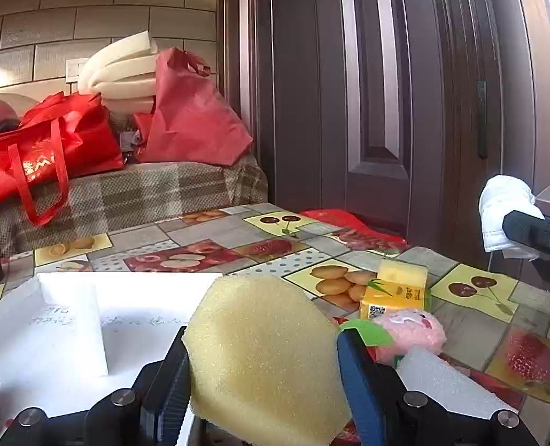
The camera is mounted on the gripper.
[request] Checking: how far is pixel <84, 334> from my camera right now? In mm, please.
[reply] Pixel <84, 334> sits about 214 millimetres away.
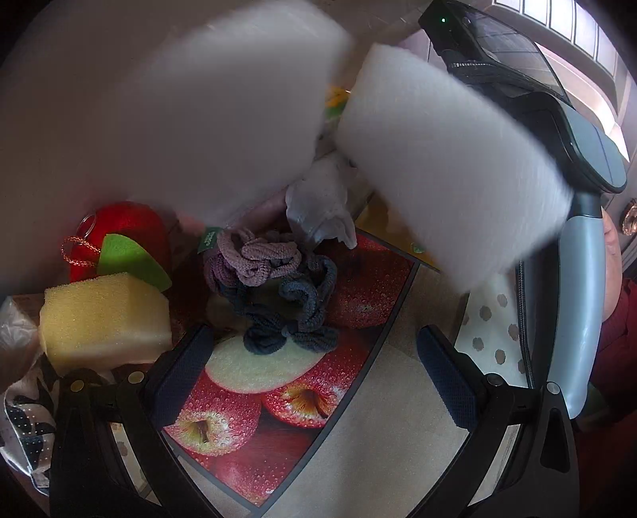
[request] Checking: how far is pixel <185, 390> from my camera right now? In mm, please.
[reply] Pixel <185, 390> sits about 77 millimetres away.
